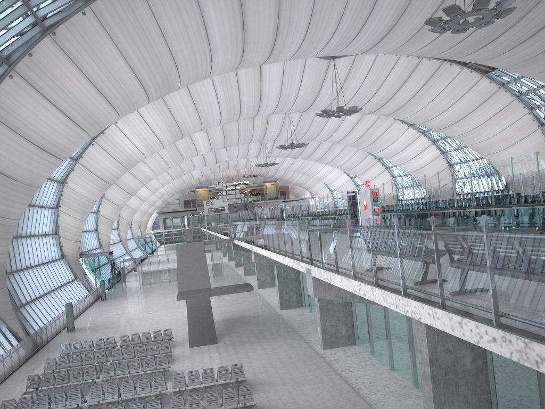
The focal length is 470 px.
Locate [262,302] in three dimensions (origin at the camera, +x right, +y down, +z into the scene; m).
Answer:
(-0.71, 7.08, 34.01)

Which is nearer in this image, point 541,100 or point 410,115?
point 541,100

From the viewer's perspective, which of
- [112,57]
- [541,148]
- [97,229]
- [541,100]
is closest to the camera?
[112,57]

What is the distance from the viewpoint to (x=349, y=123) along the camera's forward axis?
63.7 m

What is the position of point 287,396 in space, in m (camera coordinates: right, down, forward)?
(0.52, 6.58, 16.19)

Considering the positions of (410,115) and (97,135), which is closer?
(97,135)

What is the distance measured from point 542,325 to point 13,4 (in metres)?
19.8

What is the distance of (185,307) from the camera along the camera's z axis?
116 feet

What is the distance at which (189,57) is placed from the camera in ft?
85.7

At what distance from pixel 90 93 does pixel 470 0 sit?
22.0 m

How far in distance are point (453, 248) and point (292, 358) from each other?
16.5 metres

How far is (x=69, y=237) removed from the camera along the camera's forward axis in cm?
4294

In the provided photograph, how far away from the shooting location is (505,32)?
3035 cm

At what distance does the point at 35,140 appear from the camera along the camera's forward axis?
2419 centimetres

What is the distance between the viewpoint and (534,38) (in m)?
30.8

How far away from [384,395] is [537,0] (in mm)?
24835

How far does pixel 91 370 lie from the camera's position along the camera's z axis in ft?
63.0

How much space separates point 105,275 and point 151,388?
1310 inches

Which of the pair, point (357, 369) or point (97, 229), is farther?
point (97, 229)

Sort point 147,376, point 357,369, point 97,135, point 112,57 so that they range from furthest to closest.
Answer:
1. point 97,135
2. point 112,57
3. point 147,376
4. point 357,369

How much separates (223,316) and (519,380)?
21.9m

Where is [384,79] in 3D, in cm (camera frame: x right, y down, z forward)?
(1052, -1178, 4453)

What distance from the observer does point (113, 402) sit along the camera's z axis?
16107 mm
